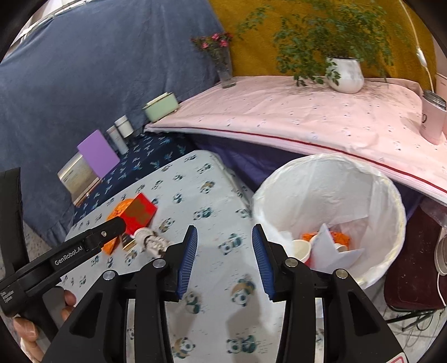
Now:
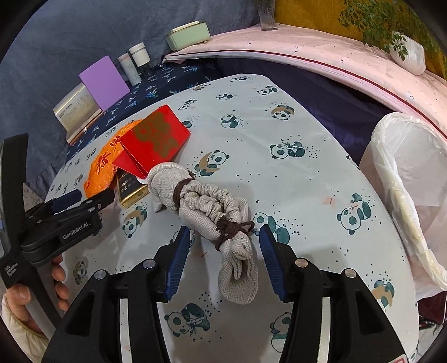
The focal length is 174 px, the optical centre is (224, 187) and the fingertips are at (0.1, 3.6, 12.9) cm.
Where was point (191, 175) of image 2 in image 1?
[154, 233]
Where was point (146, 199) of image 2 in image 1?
[136, 246]
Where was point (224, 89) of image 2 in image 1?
[179, 170]
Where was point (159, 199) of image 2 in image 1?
[141, 245]
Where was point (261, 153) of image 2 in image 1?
[189, 218]
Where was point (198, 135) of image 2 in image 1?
[161, 209]
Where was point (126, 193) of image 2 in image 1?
[125, 243]
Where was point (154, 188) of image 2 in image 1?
[138, 241]
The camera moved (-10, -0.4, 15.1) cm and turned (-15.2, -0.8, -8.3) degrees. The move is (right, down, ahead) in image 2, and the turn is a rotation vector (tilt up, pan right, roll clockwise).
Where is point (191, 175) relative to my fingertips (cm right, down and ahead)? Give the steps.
In image 1: (154, 233)
Lens distortion: too large to triangulate
Depth by eye: about 14.7 cm
Right of the camera = (x - centre x) * depth / focal length = (191 - 224) * 14.7 / 174 = -2.8 cm
Down from the camera = (y - centre y) * depth / focal length = (175 - 187) * 14.7 / 174 = -1.0 cm
From the fingertips = (right, down, depth) - fingertips = (-2.8, -1.0, 14.7) - (0.1, 3.6, 12.9) = (-2.9, -4.6, 1.8) cm
If I closed now, would that point be between the fingertips? no
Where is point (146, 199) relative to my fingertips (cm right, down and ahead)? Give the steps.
In image 1: (136, 246)
Lens distortion: too large to triangulate
Depth by eye: about 17.3 cm
Right of the camera: about -8.4 cm
Down from the camera: about 1.2 cm
From the fingertips = (right, down, depth) - fingertips = (-8.4, 1.2, 17.3) - (0.1, 3.6, 12.9) = (-8.5, -2.4, 4.4) cm
If I closed now, would that point be between the fingertips? no
